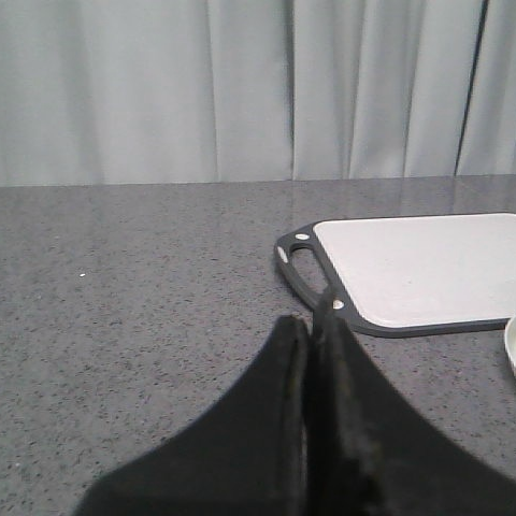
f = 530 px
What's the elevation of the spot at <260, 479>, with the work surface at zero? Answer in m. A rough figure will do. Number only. 0.21
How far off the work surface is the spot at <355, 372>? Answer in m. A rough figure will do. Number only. 0.20
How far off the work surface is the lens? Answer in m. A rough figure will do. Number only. 0.26
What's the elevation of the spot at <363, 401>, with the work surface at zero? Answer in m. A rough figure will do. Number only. 0.20
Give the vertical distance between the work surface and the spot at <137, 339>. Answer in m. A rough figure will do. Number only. 0.00
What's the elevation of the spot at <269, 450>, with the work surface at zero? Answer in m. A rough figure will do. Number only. 0.20
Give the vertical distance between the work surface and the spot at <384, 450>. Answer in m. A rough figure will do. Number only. 0.21
